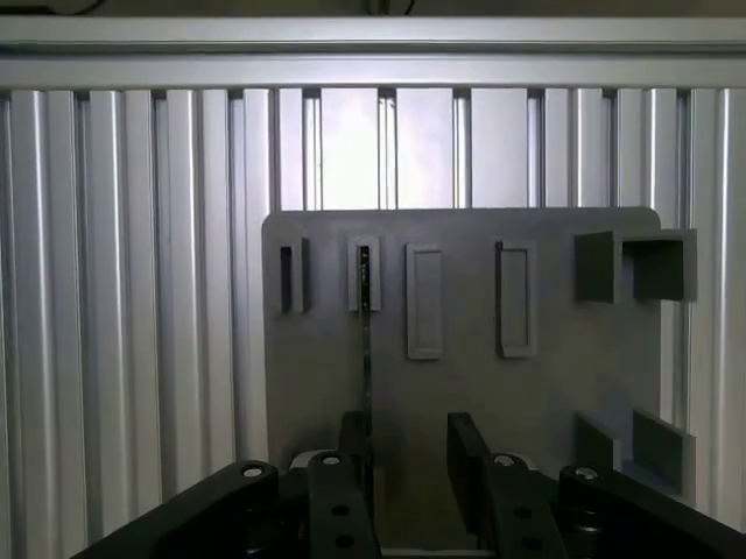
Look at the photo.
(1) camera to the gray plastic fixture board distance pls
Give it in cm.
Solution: 23.8 cm
